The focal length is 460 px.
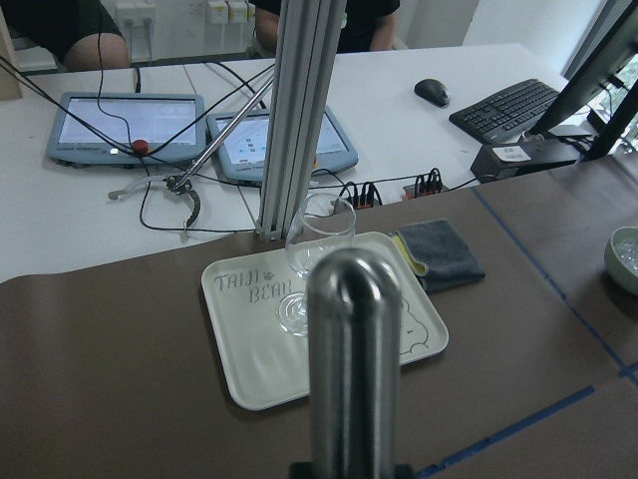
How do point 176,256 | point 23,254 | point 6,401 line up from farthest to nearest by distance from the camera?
point 23,254, point 176,256, point 6,401

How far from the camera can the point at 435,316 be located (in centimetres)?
66.5

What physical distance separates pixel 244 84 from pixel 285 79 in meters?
0.712

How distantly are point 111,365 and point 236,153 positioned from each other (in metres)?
0.539

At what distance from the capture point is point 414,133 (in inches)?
46.26

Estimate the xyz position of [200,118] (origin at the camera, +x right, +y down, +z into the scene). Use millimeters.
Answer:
(-260, -272, 1018)

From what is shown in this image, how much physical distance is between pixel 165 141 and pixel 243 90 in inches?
11.69

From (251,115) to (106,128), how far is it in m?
0.309

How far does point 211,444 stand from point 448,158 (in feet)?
2.840

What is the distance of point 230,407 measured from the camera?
0.539 metres

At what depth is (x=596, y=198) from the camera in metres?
0.939

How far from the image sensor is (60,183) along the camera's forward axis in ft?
2.834

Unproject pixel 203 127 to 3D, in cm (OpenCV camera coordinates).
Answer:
(-25.0, -24.9, 100.3)

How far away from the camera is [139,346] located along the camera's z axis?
22.45 inches

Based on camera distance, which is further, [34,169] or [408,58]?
[408,58]

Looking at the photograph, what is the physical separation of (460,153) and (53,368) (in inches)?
38.19

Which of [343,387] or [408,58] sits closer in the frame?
[343,387]

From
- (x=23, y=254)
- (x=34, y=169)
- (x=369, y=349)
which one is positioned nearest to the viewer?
(x=369, y=349)

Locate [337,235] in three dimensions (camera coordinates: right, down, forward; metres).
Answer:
(0.019, -0.008, 0.489)

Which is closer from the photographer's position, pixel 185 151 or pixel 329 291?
pixel 329 291

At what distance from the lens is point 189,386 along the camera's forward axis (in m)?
0.547

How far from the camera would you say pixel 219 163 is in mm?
971

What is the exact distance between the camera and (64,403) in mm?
512
